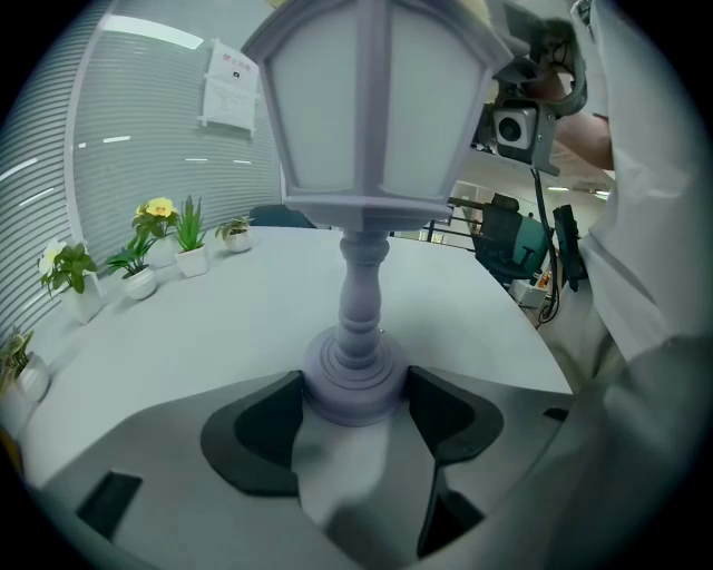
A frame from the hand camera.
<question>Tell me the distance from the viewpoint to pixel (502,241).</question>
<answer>The camera is 1253 mm from pixel (502,241).</answer>
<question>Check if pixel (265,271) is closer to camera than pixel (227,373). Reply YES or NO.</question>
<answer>NO</answer>
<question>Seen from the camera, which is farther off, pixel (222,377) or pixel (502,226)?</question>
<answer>pixel (502,226)</answer>
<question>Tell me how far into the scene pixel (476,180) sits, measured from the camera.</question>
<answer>Its depth is about 2522 mm.</answer>
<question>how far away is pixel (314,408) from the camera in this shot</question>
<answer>Its depth is about 85 mm.</answer>
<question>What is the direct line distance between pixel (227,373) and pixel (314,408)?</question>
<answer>Estimated: 74 mm.</answer>
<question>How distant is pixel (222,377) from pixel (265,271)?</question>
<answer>Close to 191 mm.</answer>
